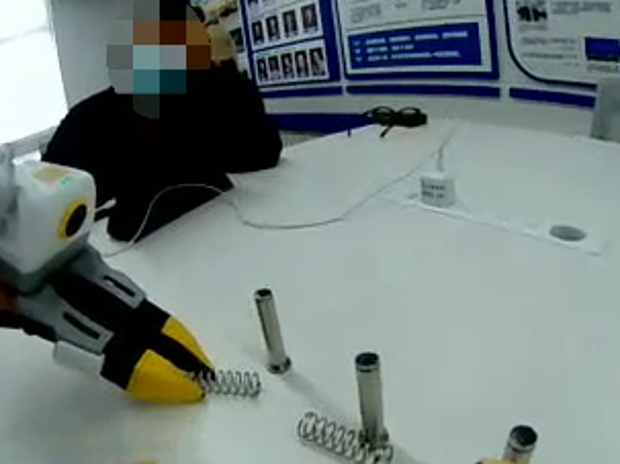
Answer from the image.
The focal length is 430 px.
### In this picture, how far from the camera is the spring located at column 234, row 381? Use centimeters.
~26.4 cm.

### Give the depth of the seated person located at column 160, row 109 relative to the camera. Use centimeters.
~64.2 cm.

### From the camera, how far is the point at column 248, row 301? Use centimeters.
~36.9 cm.

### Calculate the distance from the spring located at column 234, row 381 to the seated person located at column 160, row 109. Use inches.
~20.3 in.

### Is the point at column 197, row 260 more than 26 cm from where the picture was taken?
Yep.

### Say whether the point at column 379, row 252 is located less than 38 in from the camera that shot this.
Yep.

